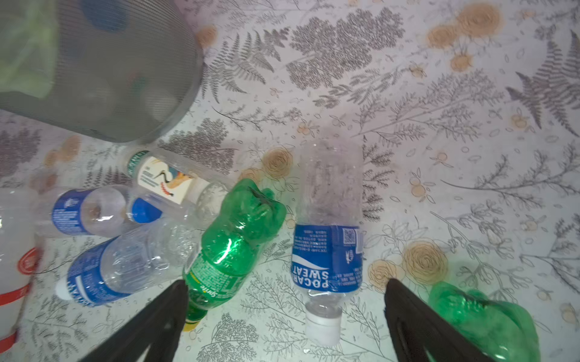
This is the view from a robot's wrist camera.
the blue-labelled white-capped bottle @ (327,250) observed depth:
16.0 cm
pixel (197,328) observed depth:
23.3 cm
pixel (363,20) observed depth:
26.9 cm
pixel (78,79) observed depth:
19.2 cm
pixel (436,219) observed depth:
20.2 cm
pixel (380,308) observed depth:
19.7 cm
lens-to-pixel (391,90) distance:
24.0 cm
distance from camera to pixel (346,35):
27.0 cm
